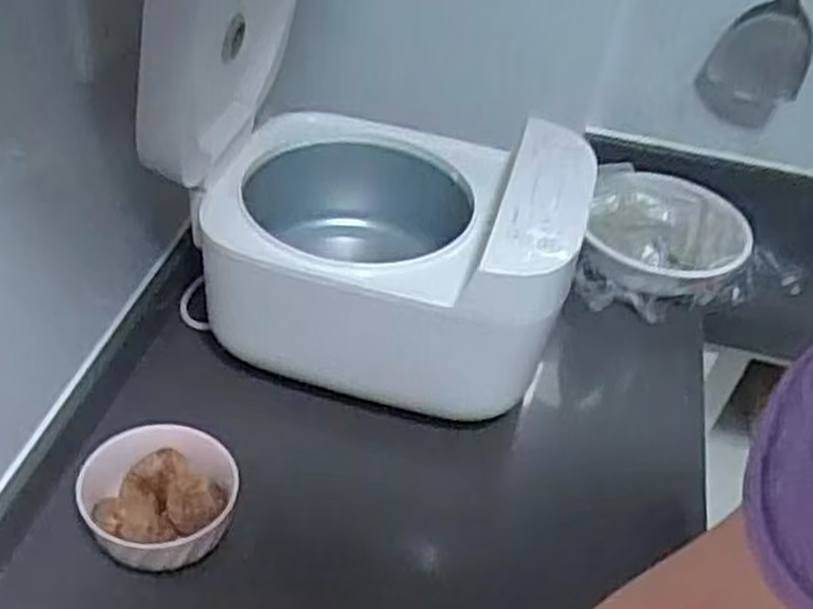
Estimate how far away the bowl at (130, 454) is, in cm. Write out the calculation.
Opposite edges: (74, 497), (238, 497)
True span ~ 12.1 cm
Span in pixels = 238 - 74 = 164 px
Focal length ~ 870 px
Depth = focal length * true span / span in pixels = 870 * 12.1 / 164 = 64.2 cm
